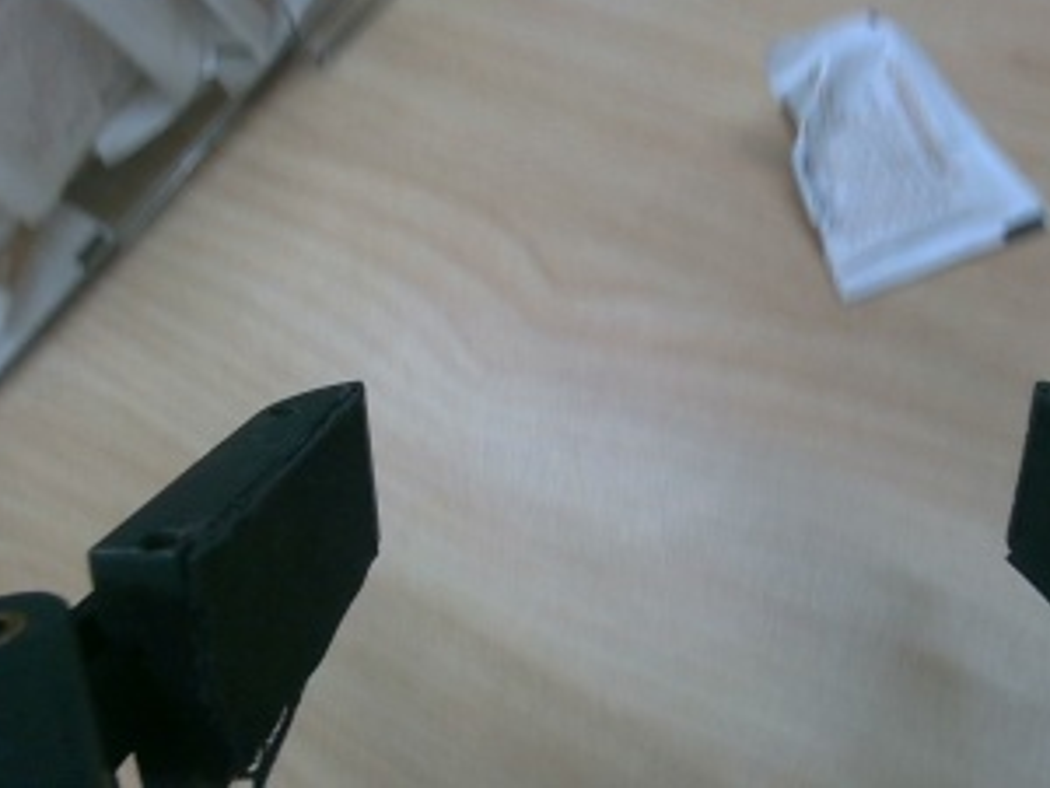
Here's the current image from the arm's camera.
the white packet measured width	4.2 centimeters
depth reading for the white packet	17.4 centimeters
